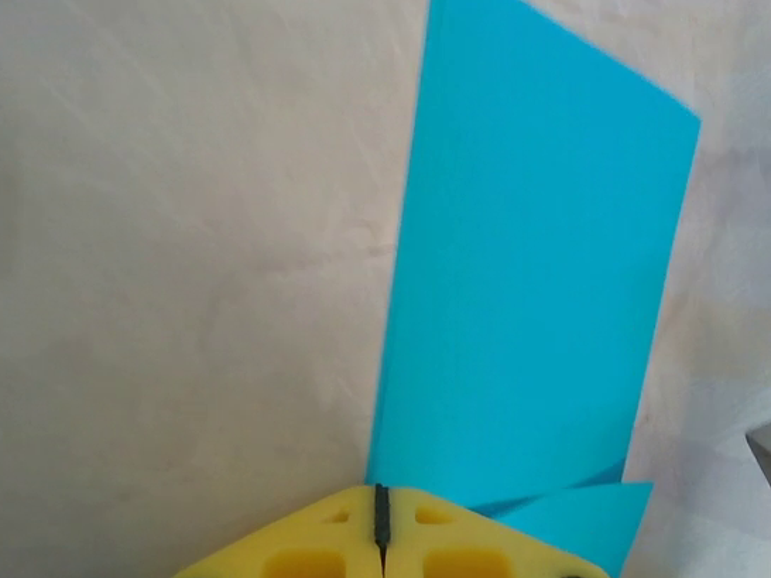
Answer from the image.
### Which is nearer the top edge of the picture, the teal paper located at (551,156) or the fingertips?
The teal paper located at (551,156)

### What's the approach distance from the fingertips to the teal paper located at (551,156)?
About 5 centimetres

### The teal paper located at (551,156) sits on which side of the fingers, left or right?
Right

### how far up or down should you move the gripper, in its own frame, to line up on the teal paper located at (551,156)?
5 centimetres up

